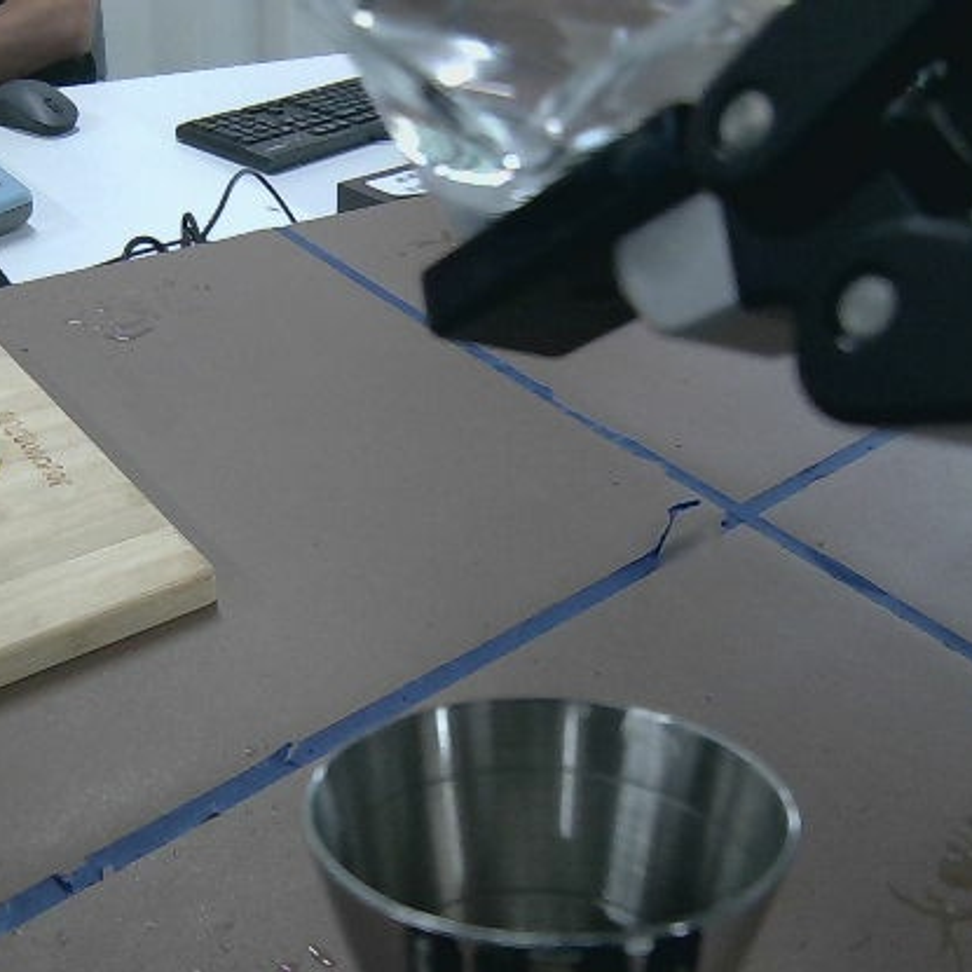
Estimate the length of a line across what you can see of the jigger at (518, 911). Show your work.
Real span ≈ 4.0 cm
Edge pixels: (336, 911), (764, 911)
Span in pixels = 764 − 336 = 428 px
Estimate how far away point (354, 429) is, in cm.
55.3
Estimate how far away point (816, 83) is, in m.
0.092
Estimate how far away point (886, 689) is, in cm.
43.3
